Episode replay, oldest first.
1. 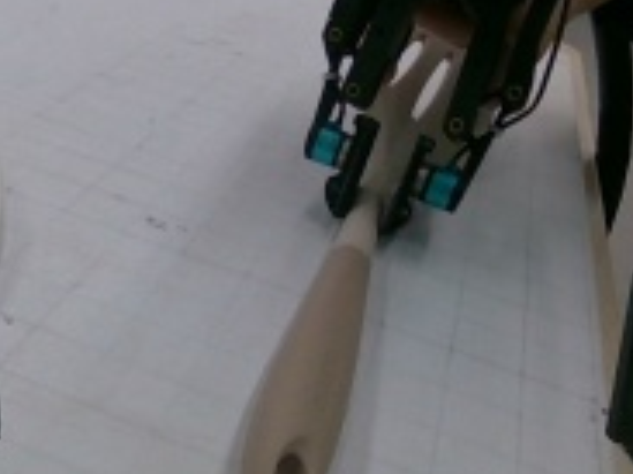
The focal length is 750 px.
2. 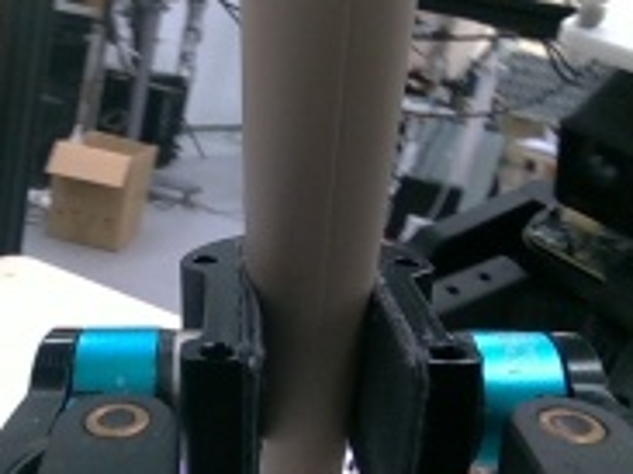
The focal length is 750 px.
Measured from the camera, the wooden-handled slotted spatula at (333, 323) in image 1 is 22.1 centimeters away.
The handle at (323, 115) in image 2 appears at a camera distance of 7.8 centimeters.
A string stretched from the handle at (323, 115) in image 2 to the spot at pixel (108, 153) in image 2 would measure 272.2 centimeters.
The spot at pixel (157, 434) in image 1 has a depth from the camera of 19.0 centimeters.
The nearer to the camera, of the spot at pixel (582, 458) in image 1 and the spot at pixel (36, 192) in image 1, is the spot at pixel (582, 458) in image 1.
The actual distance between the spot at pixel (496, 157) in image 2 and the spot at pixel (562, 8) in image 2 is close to 294.1 centimeters.
